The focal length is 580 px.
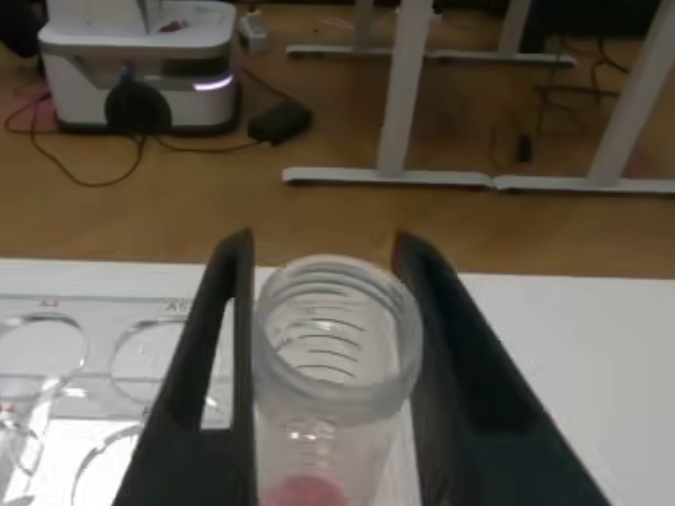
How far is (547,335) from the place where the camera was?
0.261m

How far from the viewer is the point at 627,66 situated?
8.281ft

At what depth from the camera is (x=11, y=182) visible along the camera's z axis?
5.015 feet

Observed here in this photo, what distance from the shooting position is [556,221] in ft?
5.253

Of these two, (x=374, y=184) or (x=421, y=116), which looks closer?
(x=374, y=184)

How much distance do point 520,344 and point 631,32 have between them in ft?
10.054

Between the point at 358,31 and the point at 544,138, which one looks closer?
the point at 544,138

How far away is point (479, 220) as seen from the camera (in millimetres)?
1572

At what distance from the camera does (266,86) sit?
2.116 meters

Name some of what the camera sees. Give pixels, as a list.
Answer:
- red tube [332,375]

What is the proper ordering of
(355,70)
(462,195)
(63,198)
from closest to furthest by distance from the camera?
(63,198), (462,195), (355,70)

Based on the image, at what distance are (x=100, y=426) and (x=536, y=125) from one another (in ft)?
6.703

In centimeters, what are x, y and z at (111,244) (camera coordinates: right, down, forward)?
(-55.5, -2.0, 136.2)

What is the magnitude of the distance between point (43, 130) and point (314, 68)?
3.417ft

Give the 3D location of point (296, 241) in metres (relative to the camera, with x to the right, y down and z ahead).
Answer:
(-0.105, -0.028, 1.435)

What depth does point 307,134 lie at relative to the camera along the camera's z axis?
1861mm

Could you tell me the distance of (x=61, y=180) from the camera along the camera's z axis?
5.102 ft

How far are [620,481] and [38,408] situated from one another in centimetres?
21.0
